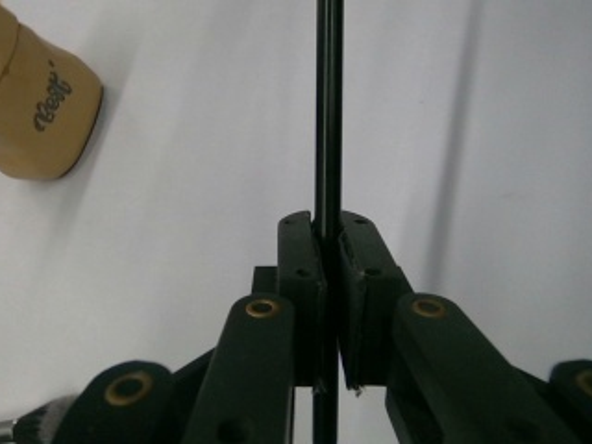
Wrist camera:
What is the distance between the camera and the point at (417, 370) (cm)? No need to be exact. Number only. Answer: 6
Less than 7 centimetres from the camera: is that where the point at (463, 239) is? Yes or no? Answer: No.
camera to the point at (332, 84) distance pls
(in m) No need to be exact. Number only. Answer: 0.09
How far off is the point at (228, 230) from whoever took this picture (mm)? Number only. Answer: 189
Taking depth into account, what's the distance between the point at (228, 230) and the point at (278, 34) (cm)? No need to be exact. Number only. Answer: 11
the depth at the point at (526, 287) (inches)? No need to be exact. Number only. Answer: 5
